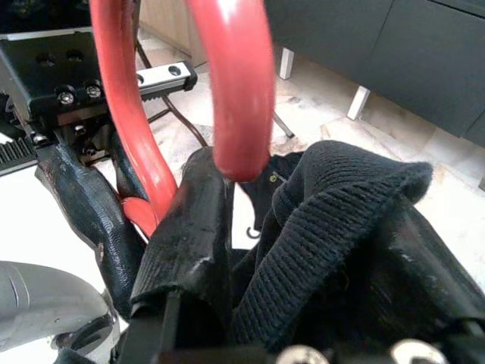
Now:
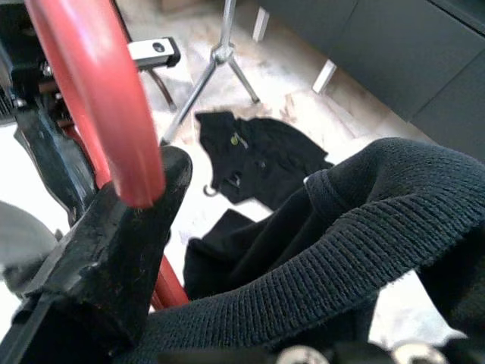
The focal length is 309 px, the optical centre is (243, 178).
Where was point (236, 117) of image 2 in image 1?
[272, 155]
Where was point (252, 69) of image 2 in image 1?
[283, 105]
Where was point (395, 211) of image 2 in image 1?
on the gripper
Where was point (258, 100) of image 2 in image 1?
[292, 135]
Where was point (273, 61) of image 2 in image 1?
[303, 95]
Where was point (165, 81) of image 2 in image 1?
[200, 129]
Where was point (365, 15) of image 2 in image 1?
[393, 36]
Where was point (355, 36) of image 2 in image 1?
[385, 58]
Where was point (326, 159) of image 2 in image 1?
hidden
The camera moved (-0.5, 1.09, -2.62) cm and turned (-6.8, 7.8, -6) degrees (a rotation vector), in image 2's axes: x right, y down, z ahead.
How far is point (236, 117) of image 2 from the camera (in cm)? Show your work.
Match in image 1: (272, 155)
Lens distortion: small
Without the rotation = (272, 155) rotated by (6.8, -7.8, 6) degrees = (234, 119)
Shift in x = 234 - 236 = -2 px, too small to triangulate
Depth ~ 119.0 cm
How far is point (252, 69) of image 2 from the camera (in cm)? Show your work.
Match in image 1: (283, 105)
Lens distortion: small
Without the rotation = (283, 105) rotated by (6.8, -7.8, 6) degrees = (251, 69)
Shift in x = 251 - 252 = -1 px, too small to triangulate
Depth ~ 136.7 cm
